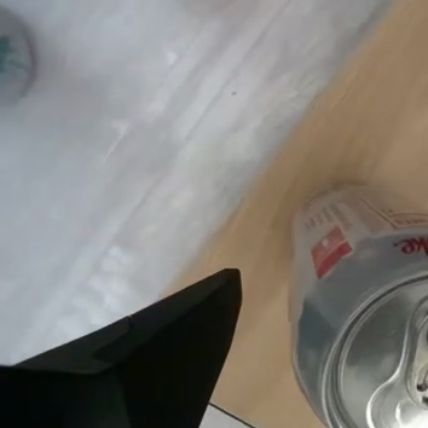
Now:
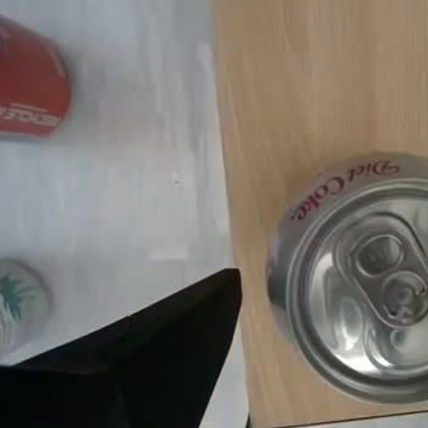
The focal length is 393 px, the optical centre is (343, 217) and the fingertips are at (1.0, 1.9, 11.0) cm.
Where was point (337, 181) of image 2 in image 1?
out of view
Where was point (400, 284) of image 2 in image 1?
out of view
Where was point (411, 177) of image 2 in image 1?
out of view
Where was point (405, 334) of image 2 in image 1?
[412, 415]
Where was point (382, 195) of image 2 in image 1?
out of view
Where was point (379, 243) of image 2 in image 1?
out of view
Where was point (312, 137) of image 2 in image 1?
[382, 163]
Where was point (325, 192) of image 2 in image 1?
out of view
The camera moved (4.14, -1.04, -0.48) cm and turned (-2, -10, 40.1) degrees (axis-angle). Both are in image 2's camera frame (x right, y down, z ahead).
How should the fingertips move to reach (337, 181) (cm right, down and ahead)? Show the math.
In image 1: out of view, so can't triangulate
Estimated depth: about 9.8 cm
Right of the camera = (x - centre x) * depth / focal length = (337 - 343) * 9.8 / 393 = -0.1 cm
Down from the camera = (y - centre y) * depth / focal length = (181 - 217) * 9.8 / 393 = -0.9 cm
From the fingertips = (right, down, depth) - fingertips = (-0.1, -0.9, 9.8) - (1.0, 1.9, 11.0) = (-1.1, -2.8, -1.2) cm
If I closed now, would that point be between the fingertips? no
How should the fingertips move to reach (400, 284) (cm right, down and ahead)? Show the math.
In image 1: out of view, so can't triangulate
Estimated depth: about 9.2 cm
Right of the camera = (x - centre x) * depth / focal length = (400 - 343) * 9.2 / 393 = 1.3 cm
Down from the camera = (y - centre y) * depth / focal length = (284 - 217) * 9.2 / 393 = 1.6 cm
From the fingertips = (right, down, depth) - fingertips = (1.3, 1.6, 9.2) - (1.0, 1.9, 11.0) = (0.3, -0.3, -1.8) cm
If I closed now, would that point be between the fingertips? yes
